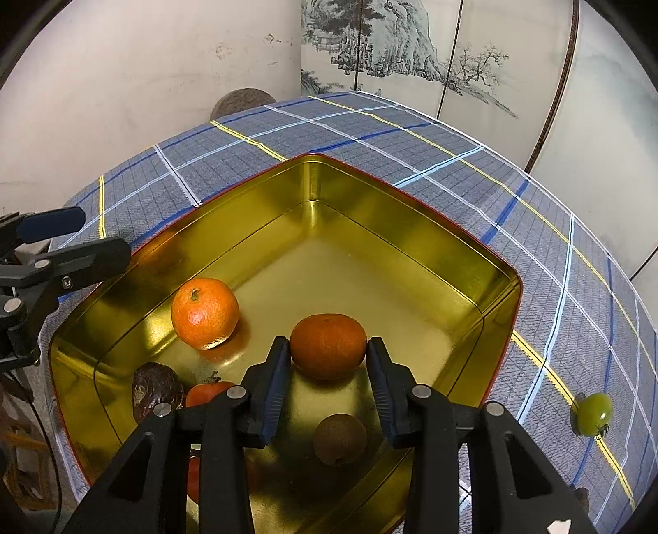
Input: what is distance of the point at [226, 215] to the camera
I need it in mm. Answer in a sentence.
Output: The image puts the point at [226, 215] at a depth of 156 millimetres.
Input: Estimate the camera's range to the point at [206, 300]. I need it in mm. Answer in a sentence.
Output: The camera is separated from the point at [206, 300] by 120 millimetres.
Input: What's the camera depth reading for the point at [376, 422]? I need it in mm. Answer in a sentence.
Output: The scene depth at the point at [376, 422] is 118 millimetres.
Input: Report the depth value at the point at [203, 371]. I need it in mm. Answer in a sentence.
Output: The range from the camera to the point at [203, 371] is 128 millimetres.
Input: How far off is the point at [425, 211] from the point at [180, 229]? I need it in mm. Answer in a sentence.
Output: The segment joining the point at [180, 229] and the point at [425, 211] has a length of 151 millimetres.
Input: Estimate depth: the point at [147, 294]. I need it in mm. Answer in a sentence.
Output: The point at [147, 294] sits 136 millimetres from the camera.
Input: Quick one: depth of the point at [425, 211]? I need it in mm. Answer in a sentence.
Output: The point at [425, 211] sits 146 millimetres from the camera.
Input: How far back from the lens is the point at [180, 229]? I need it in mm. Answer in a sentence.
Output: The point at [180, 229] has a depth from the camera of 133 millimetres.
